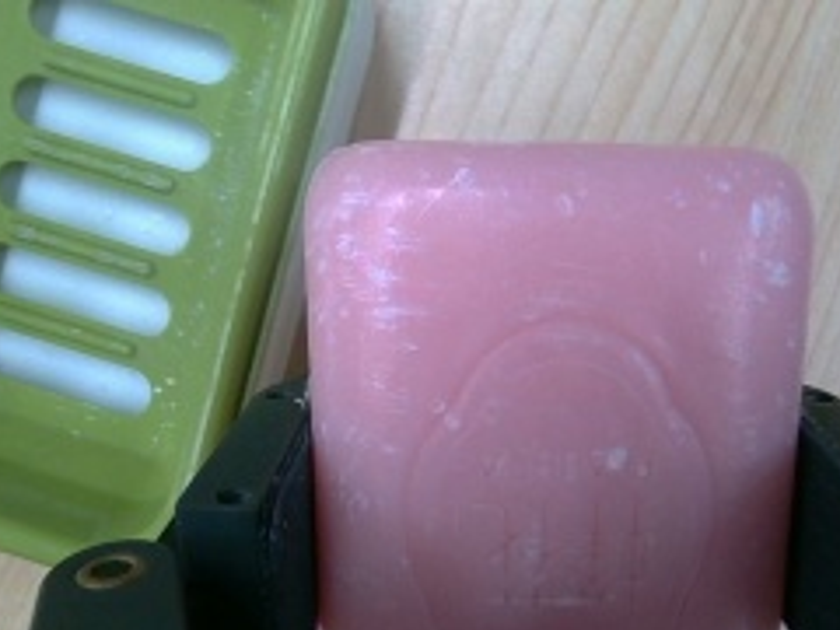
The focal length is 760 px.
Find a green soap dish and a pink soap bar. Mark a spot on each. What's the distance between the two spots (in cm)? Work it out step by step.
Green soap dish: pixel (36, 155), depth ~ 15.2 cm
Pink soap bar: pixel (558, 288), depth ~ 6.6 cm
Difference across the image ~ 10.3 cm
Depth difference = 15.2 - 6.6 = 8.6 cm
Straight-line distance = sqrt(difference across the image**2 + depth difference**2) = sqrt(10.3**2 + 8.6**2) = 13.4 cm
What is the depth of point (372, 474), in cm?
7.0
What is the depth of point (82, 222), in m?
0.155
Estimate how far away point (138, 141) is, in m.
0.152
